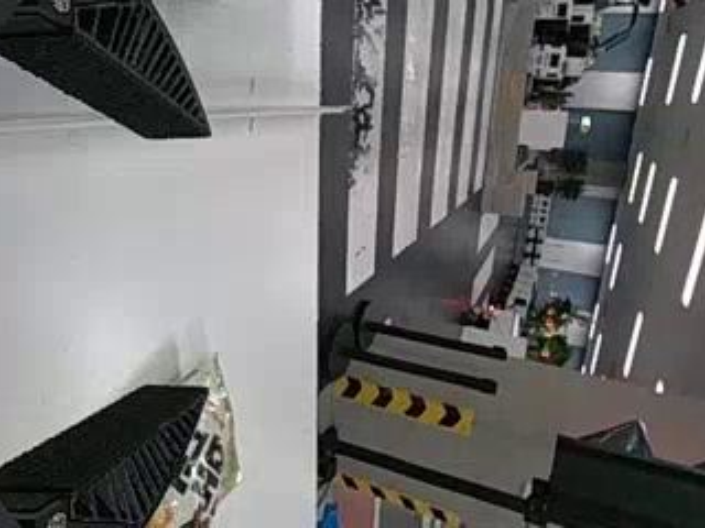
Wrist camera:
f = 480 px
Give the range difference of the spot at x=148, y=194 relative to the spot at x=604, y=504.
-3.7 ft
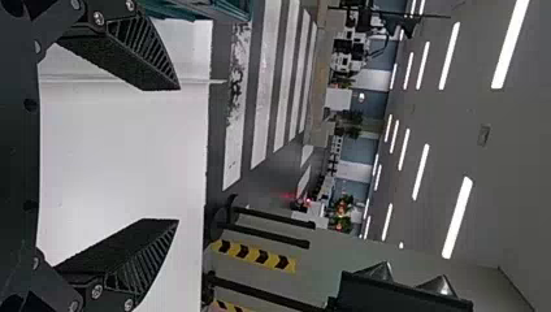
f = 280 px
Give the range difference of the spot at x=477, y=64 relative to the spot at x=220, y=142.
5.3 ft
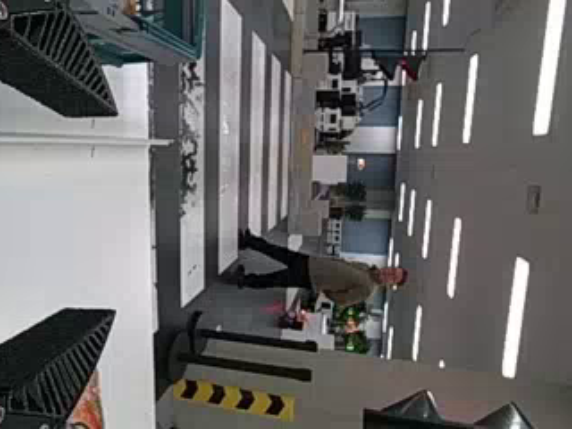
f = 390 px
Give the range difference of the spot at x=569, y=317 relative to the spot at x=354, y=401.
1.7 ft
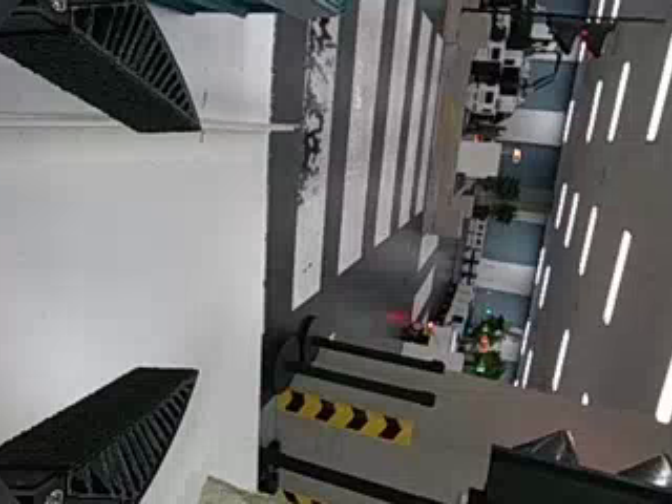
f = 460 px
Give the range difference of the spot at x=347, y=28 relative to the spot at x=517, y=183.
-35.4 ft
